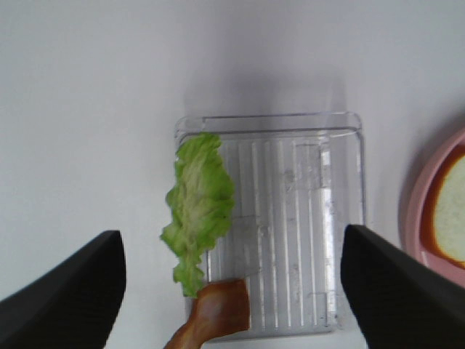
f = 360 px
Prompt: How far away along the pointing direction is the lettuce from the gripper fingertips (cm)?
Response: about 14 cm

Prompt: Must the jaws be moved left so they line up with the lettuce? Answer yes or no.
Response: yes

